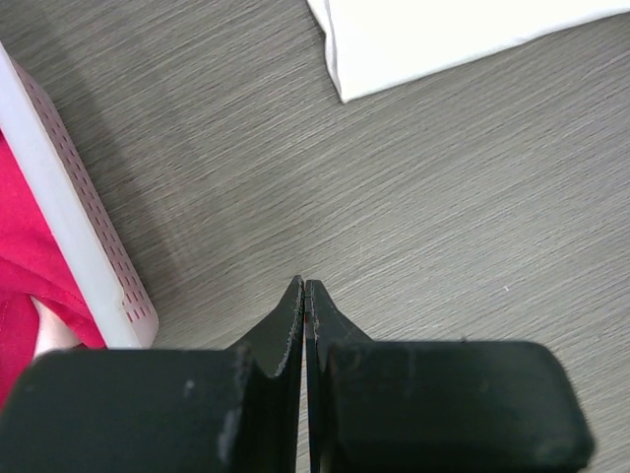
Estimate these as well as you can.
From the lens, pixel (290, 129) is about 27 centimeters away.
